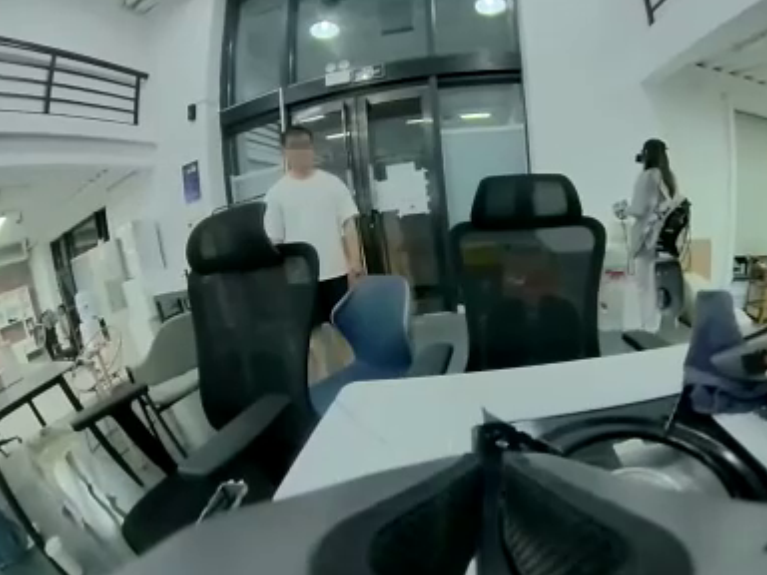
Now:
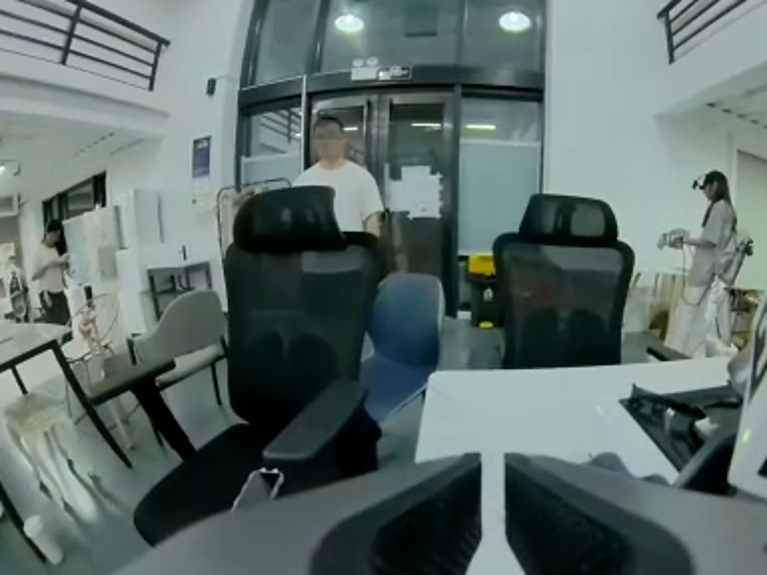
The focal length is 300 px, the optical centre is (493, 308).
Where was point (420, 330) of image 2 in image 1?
[388, 333]
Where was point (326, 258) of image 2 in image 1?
[272, 272]
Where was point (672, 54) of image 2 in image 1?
[651, 16]
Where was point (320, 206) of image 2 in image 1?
[258, 222]
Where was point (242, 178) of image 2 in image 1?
[234, 197]
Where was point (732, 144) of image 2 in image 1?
[727, 105]
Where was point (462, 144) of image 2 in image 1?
[443, 136]
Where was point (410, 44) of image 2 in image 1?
[387, 42]
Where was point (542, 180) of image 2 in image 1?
[528, 162]
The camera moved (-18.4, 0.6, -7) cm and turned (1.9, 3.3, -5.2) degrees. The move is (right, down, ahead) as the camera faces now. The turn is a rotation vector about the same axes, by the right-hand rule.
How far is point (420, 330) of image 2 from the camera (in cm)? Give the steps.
In image 1: (388, 333)
Lens distortion: small
Corrected for the turn = (388, 333) rotated by (-1.9, -3.3, 5.2) degrees = (366, 333)
Parallax in x = 366 - 420 = -54 px
Pixels from centre = 366 - 493 = -127 px
Depth = (focal length × move right - pixels from centre × move ahead) / parallax = (300 × (-18.4) - (-127) × (-7)) / (-54) = (-5520 - 889) / (-54) = -6409 / (-54) = 118.7 cm
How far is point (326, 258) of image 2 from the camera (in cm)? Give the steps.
In image 1: (272, 272)
Lens distortion: too large to triangulate
Estimated depth ≈ 72.8 cm
